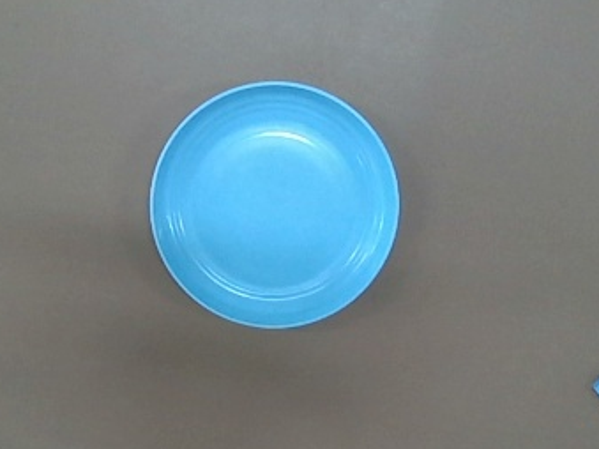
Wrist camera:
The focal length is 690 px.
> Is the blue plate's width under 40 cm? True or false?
True
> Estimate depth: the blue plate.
Somewhere near 55.6 cm.
